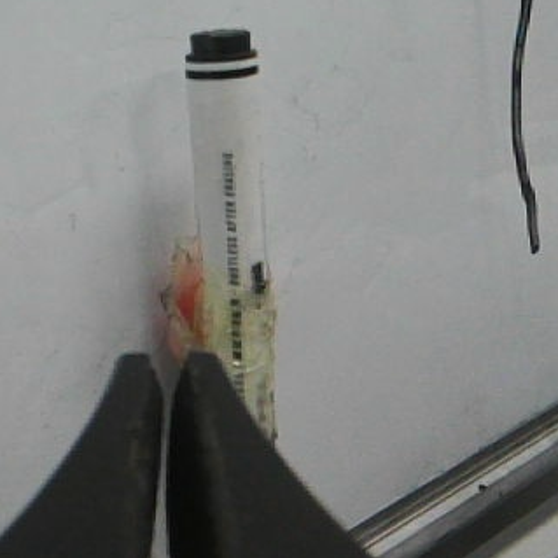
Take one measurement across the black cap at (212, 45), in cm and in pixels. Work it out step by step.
True size ≈ 1.2 cm
Opposite edges: (192, 48), (251, 42)
Apparent size = √((251 − 192)² + (48 − 42)²) = 59 px
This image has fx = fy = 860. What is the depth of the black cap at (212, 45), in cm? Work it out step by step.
Distance from the camera = focal length × true size / apparent size = 860 × 1.2 / 59 = 17.5 cm
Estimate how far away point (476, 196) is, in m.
0.26
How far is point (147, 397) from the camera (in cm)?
9.7
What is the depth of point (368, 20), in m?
0.22
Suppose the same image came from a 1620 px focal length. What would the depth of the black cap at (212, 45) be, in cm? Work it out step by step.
Distance from the camera = focal length × true size / apparent size = 1620 × 1.2 / 59 = 32.9 cm
